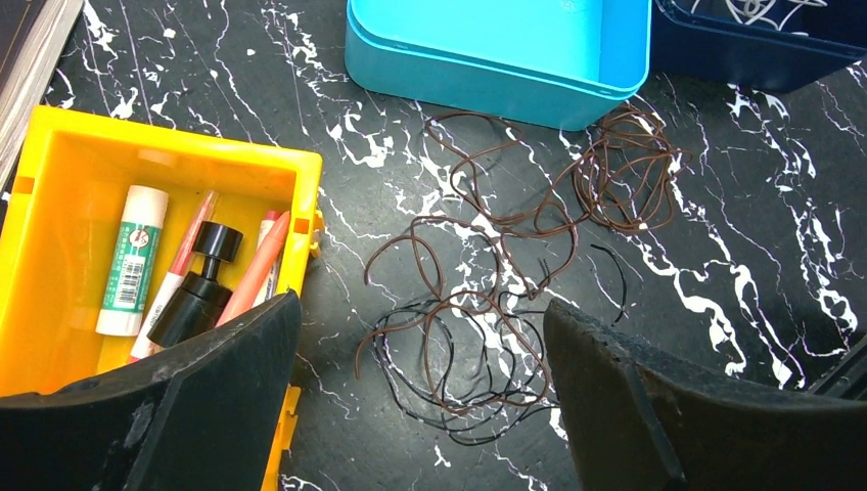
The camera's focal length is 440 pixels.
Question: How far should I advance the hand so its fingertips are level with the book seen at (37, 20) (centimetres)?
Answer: About 17 centimetres, forward only.

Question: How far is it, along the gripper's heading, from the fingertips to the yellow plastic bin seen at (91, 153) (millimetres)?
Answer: Around 80 millimetres to go.

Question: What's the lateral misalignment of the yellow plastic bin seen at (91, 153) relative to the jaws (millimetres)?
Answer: 151 millimetres to the left.

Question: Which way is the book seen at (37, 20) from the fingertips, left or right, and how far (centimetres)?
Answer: That's 21 centimetres to the left.

